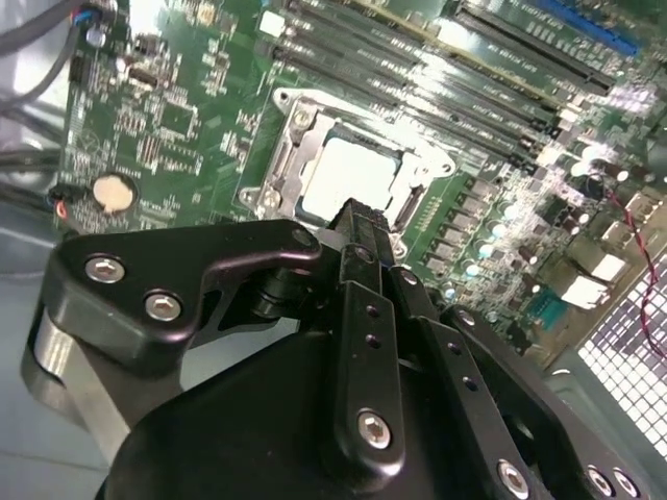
The straight-line distance between the spot at pixel x=316, y=277 and the silver cpu at x=350, y=172 is 12 centimeters.
As the crow flies, the spot at pixel x=198, y=339 to the spot at pixel x=579, y=443 is 9 centimeters.
The depth at the spot at pixel x=316, y=277 is 11 centimeters.
Looking through the camera, the silver cpu at x=350, y=172 is about 22 centimeters away.
Measured from the camera, the spot at pixel x=579, y=443 is 9 centimeters away.
Along the optical axis, the spot at pixel x=577, y=224 is offset behind the spot at pixel x=198, y=339 by 14 centimeters.
Out of the spot at pixel x=283, y=420 and the spot at pixel x=532, y=241, the one further from the camera is the spot at pixel x=532, y=241.
